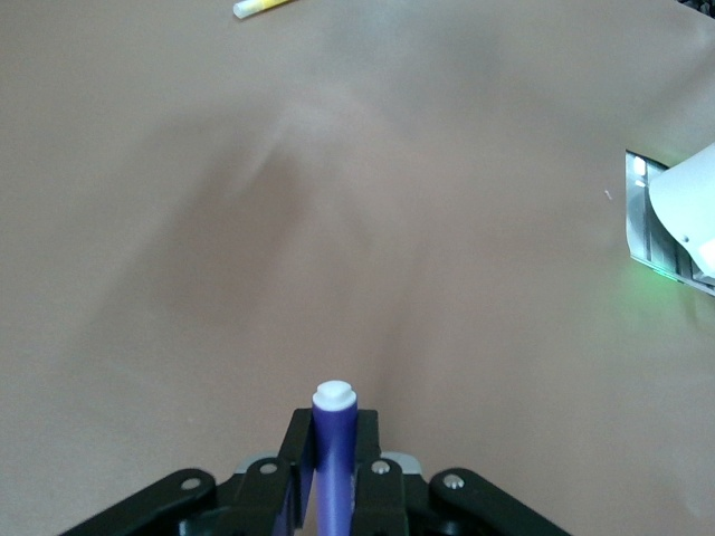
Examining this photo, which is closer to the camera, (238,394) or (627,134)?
(238,394)

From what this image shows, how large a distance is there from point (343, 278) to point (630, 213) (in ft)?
1.117

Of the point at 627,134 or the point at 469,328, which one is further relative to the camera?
the point at 627,134

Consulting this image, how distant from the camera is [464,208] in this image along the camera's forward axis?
16.44 inches

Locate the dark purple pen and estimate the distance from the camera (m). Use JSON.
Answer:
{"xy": [332, 453], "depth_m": 0.149}

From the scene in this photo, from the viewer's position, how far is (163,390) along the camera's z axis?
0.278 metres

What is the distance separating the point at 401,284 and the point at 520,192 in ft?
0.598

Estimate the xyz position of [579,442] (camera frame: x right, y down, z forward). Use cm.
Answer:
(16.7, 13.0, 32.8)

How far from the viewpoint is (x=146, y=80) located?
0.401 metres

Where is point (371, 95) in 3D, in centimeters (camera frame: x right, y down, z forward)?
(1.1, -19.2, 46.8)

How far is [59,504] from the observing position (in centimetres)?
23.8

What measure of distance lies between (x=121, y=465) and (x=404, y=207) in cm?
29.2

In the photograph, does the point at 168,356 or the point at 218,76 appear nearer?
the point at 168,356

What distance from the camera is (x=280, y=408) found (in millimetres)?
290

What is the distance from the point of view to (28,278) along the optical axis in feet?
0.955

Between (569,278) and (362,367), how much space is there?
22.4cm

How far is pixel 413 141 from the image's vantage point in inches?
17.59

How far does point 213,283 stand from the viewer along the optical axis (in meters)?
0.321
